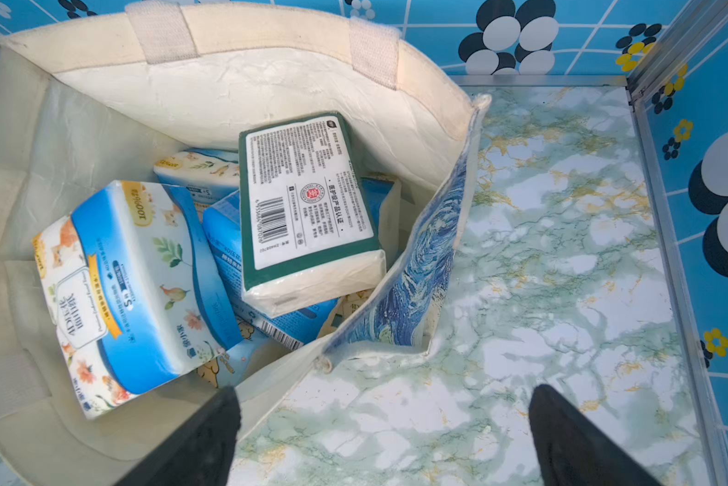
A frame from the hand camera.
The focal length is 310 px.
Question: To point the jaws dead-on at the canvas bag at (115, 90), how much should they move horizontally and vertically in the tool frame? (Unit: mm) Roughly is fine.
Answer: left: 211 millimetres, up: 69 millimetres

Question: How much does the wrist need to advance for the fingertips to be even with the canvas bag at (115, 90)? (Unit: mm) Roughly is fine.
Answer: 201 millimetres

